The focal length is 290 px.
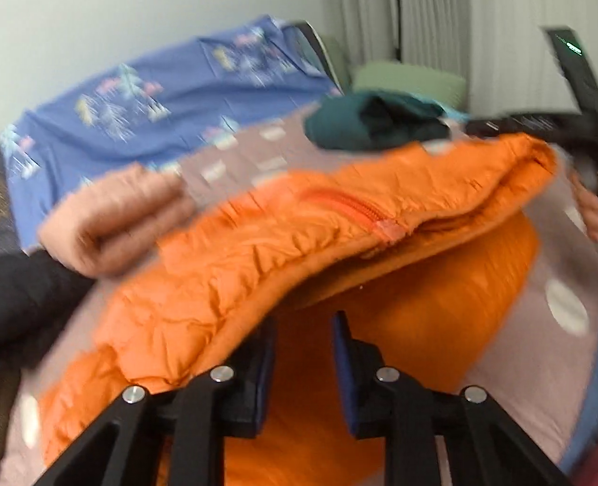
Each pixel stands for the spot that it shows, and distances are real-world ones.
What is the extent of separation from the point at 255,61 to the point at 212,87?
225 mm

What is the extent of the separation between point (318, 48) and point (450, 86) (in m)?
0.64

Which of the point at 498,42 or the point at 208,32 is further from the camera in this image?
the point at 208,32

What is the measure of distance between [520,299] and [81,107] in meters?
1.33

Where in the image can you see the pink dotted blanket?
(558, 343)

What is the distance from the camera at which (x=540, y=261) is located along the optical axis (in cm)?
25.1

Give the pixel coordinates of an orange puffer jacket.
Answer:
[265, 257]

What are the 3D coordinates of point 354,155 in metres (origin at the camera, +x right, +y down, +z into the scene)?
(0.111, -0.175, 0.553)

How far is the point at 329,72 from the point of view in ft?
3.86

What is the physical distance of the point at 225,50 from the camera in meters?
0.99

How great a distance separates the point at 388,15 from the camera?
1.07 meters

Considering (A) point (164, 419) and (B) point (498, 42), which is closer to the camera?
(A) point (164, 419)

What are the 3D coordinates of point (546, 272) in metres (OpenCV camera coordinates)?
(0.281, 0.034, 0.238)

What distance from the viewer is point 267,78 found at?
1.07m

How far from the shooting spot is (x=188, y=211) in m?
0.43

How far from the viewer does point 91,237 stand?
1.019ft

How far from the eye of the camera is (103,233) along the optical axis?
32.7cm

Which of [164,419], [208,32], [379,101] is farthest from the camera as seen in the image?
[208,32]

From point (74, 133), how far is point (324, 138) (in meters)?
0.94
